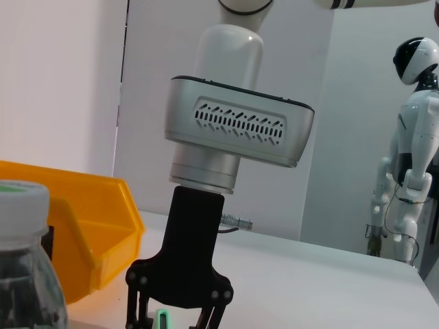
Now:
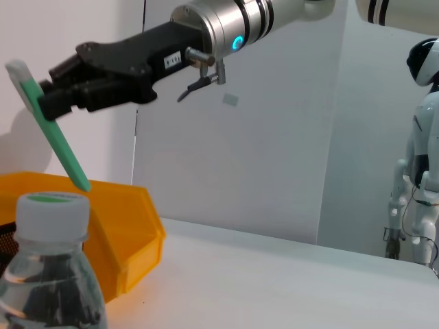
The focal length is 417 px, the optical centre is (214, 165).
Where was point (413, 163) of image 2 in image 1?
[397, 161]
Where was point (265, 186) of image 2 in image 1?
[248, 181]
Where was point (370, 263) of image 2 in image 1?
[352, 260]
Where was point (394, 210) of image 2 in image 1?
[377, 208]
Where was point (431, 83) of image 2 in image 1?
[417, 82]
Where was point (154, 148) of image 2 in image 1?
[137, 140]
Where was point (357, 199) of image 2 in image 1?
[341, 196]
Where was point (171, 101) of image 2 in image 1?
[154, 92]
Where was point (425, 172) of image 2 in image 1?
[408, 170]
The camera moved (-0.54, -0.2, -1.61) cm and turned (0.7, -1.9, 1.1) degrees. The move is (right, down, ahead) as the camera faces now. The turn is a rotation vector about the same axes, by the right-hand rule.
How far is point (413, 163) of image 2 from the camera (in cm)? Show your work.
Same point in image 1: (397, 161)
Lens distortion: small
Corrected for the turn = (397, 161) rotated by (-0.7, 1.9, -1.1) degrees = (414, 162)
Disparity in x = 414 - 413 = 1 px, too small to triangulate
Depth by eye ≈ 202.7 cm
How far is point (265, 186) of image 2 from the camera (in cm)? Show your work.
Same point in image 1: (248, 181)
Lens distortion: small
Corrected for the turn = (248, 181) rotated by (-0.7, 1.9, -1.1) degrees = (262, 185)
Disparity in x = 262 - 265 = -3 px, too small to triangulate
Depth by eye ≈ 85.9 cm
